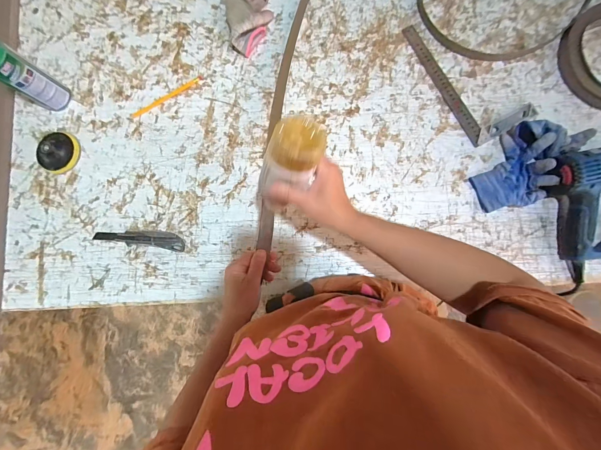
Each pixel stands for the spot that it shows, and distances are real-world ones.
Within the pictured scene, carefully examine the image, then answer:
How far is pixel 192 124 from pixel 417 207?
1.603 feet

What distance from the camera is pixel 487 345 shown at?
0.760 ft

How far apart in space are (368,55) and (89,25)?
0.627 m

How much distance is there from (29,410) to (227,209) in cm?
146.3

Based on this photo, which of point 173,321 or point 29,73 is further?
point 173,321

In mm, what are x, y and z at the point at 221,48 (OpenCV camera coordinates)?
(-172, -383, 626)

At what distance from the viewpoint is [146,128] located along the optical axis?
60.4 centimetres

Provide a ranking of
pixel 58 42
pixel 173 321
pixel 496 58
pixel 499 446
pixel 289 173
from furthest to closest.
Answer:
pixel 173 321 → pixel 58 42 → pixel 496 58 → pixel 289 173 → pixel 499 446

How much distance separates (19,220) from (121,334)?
85.0 cm

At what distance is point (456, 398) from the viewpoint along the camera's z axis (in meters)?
0.187

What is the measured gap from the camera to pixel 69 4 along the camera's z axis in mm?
657

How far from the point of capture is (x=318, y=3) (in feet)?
2.054

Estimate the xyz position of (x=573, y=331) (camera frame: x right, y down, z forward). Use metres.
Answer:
(0.222, 0.086, 0.234)

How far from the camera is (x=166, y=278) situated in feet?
1.846

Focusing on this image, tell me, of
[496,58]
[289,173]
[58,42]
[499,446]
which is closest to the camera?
[499,446]

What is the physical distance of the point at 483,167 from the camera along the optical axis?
55.6cm

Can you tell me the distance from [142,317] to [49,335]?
1.356 feet

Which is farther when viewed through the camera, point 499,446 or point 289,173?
point 289,173

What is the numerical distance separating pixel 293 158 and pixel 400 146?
1.185 feet

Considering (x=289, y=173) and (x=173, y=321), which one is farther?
(x=173, y=321)

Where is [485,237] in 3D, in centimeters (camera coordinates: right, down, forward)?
(35.0, 2.4, 54.4)

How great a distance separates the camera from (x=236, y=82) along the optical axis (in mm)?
613

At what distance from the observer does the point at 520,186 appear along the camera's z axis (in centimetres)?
53.1
